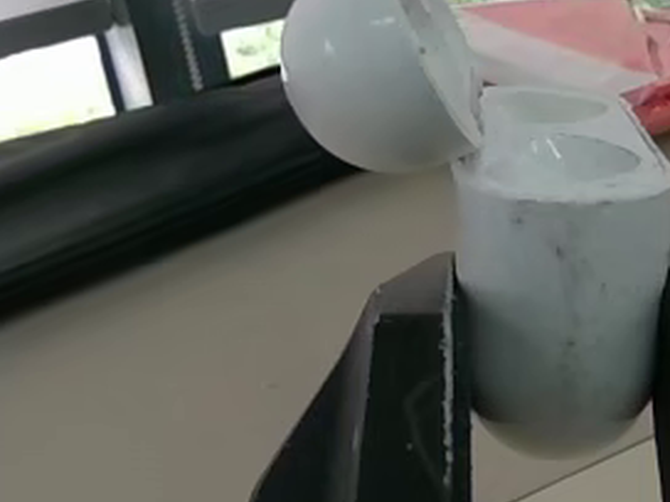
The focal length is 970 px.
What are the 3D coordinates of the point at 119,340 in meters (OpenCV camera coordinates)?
(-0.075, 0.032, 0.359)

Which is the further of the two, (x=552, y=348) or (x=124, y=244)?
(x=124, y=244)

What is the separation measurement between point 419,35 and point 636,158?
2.3cm

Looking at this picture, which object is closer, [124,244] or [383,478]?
[383,478]

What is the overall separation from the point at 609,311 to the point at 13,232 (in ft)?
1.144

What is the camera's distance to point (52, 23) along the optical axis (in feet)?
2.478

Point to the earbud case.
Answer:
(555, 286)

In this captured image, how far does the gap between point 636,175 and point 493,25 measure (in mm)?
417

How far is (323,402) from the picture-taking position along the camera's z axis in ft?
0.256

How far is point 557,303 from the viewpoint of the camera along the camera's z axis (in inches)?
3.21

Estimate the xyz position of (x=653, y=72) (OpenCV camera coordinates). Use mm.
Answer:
(143, -81, 420)

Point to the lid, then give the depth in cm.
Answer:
[378,52], 8.0 cm

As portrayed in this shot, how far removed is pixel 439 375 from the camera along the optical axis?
0.241 feet

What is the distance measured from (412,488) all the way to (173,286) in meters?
0.331

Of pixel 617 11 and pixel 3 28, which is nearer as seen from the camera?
pixel 617 11

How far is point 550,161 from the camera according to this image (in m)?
0.085

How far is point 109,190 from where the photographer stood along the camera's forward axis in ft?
1.361

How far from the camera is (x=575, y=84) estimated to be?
16.18 inches

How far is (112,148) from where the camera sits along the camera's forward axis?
441 mm
